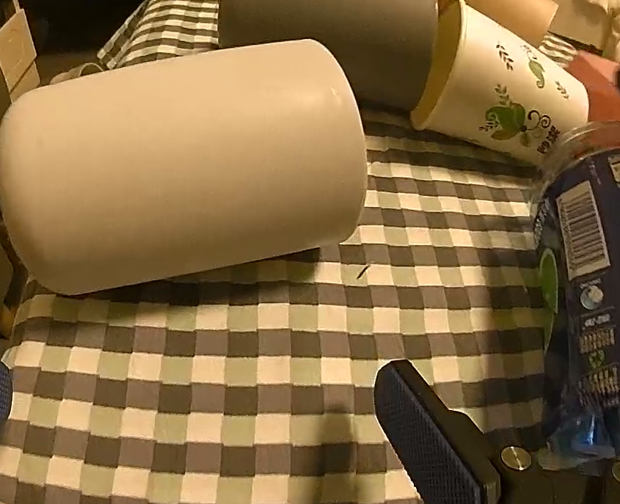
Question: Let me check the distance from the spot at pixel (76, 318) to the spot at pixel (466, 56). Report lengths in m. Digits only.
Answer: 0.183

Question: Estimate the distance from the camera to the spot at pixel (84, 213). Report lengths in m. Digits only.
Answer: 0.102

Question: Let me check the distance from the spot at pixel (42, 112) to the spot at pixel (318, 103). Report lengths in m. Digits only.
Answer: 0.074

